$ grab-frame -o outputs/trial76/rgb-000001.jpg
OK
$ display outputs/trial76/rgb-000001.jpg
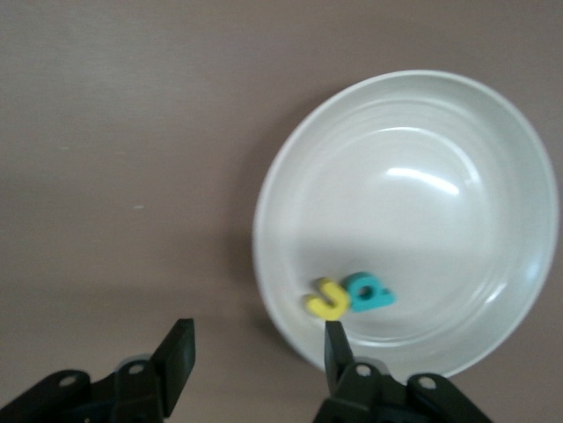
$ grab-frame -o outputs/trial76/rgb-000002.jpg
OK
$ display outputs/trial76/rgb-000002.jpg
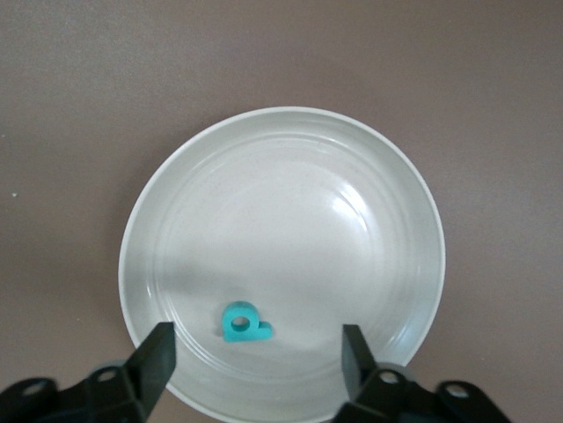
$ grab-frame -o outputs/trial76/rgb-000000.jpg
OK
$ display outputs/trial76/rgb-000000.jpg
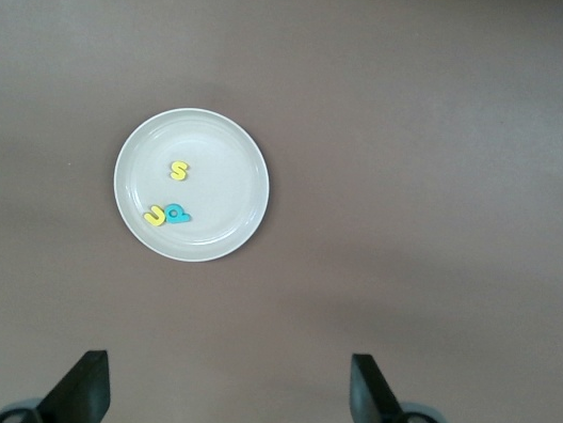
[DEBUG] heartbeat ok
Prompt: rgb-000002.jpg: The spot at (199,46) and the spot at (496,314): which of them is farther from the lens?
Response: spot at (496,314)

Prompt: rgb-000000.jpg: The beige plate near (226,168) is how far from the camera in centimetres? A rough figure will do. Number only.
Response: 54

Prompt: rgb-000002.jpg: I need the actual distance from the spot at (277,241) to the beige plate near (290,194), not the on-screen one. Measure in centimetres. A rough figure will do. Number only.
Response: 3

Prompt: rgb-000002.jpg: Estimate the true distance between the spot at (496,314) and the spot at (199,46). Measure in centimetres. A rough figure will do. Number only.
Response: 29

